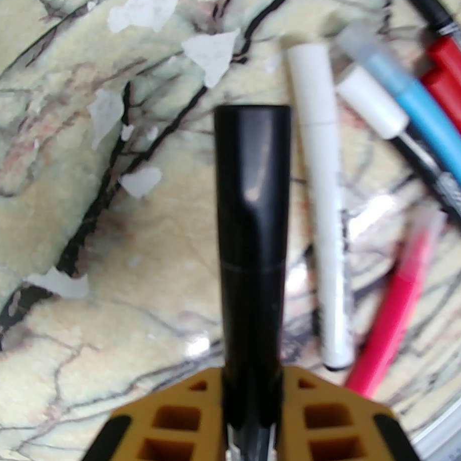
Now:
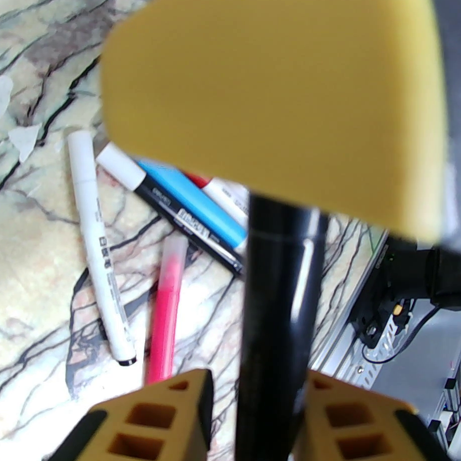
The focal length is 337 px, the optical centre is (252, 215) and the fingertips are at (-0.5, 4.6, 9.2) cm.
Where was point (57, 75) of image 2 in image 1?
out of view
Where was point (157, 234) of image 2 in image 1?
[407, 199]
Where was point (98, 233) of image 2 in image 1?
[338, 203]
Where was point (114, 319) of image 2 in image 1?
[339, 320]
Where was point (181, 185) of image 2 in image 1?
[448, 137]
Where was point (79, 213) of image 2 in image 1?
[308, 170]
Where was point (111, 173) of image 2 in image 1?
[356, 109]
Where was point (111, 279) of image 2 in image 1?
[345, 269]
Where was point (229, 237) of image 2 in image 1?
out of view
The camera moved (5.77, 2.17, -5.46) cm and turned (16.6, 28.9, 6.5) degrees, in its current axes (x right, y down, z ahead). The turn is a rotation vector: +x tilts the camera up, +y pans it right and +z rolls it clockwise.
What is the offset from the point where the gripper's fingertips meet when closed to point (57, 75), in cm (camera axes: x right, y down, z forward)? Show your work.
Match in image 1: out of view, so can't triangulate
Depth ≈ 17.4 cm
Right of the camera ≈ -12.6 cm
Down from the camera ≈ -9.0 cm
Offset = (right, down, depth) − fingertips = (-12.6, -9.0, 17.4) − (-0.5, 4.6, 9.2) = (-12.1, -13.6, 8.2) cm
Between the fingers? no
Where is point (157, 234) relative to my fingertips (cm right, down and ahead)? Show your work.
Match in image 1: (407, 199)
Lens distortion: too large to triangulate
Depth ≈ 21.4 cm
Right of the camera ≈ -6.2 cm
Down from the camera ≈ 1.2 cm
Offset = (right, down, depth) − fingertips = (-6.2, 1.2, 21.4) − (-0.5, 4.6, 9.2) = (-5.7, -3.4, 12.2) cm
Between the fingers? no
